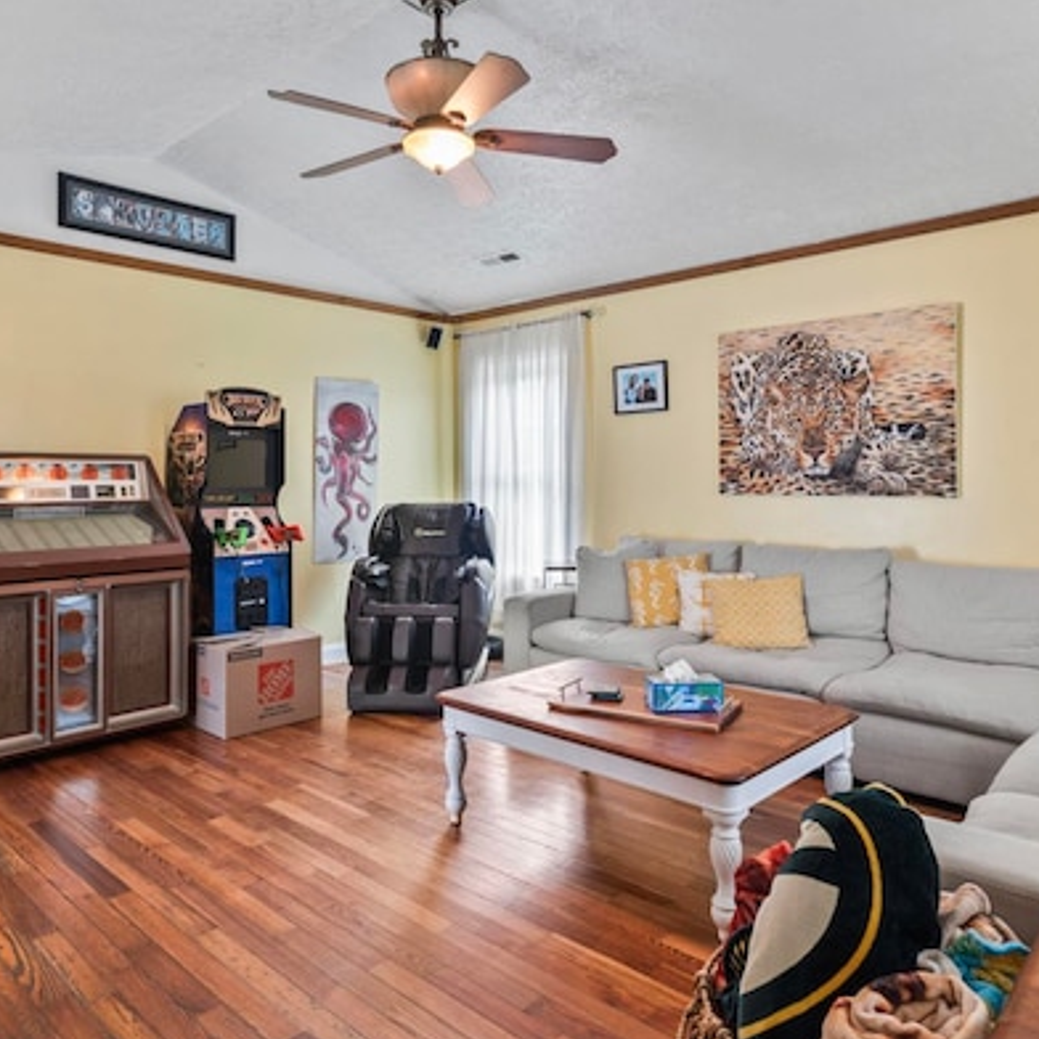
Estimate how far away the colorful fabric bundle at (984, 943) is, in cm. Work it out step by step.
Edges: (942, 894), (1014, 986)
Real size ≈ 17.0 cm
Size in the image = √((1014 − 942)² + (986 − 894)²) = 117 px
Focal length ≈ 840 px
Distance from the camera = focal length × real size ÷ size in the image = 840 × 17.0 ÷ 117 = 122.1 cm
